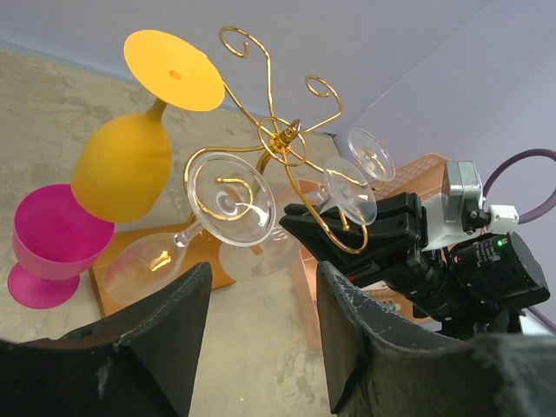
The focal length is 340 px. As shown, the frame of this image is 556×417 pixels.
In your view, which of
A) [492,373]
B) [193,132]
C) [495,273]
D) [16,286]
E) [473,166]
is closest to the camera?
[492,373]

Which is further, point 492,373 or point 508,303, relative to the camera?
point 508,303

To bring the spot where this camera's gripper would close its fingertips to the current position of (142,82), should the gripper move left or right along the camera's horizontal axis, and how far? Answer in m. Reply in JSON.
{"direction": "left", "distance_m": 0.082}

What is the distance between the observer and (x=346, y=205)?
0.285 metres

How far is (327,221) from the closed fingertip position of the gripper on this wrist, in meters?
0.179

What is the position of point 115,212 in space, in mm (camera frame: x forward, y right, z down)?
(309, -153, 1)

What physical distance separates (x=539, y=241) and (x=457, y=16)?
1.817 ft

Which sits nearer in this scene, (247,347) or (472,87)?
(247,347)

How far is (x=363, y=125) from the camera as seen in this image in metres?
1.045

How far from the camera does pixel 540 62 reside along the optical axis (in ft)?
2.358

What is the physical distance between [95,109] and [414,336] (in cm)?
66.2

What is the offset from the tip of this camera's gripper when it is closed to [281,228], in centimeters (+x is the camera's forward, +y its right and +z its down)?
(19.3, 0.7, -0.7)

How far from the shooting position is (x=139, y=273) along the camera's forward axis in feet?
1.037

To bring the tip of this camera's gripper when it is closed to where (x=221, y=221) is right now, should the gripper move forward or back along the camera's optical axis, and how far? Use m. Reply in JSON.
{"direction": "forward", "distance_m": 0.069}

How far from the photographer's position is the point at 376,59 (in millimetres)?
858

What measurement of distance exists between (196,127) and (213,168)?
0.531 meters

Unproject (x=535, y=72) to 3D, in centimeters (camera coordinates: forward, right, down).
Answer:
(72.5, 54.9, -30.2)

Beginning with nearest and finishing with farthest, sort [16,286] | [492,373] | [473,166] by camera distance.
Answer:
[492,373], [473,166], [16,286]

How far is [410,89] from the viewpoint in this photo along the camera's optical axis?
0.932m

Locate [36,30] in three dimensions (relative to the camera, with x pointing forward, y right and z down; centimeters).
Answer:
(56.2, -41.2, -30.3)

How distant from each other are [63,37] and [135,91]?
0.139m

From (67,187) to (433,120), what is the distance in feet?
2.796

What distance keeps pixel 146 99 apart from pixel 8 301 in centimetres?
43.5

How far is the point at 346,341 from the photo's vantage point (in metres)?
0.085

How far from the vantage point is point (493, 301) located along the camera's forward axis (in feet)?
1.056

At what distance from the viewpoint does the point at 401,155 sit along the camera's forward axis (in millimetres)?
949

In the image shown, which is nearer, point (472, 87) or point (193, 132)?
point (193, 132)
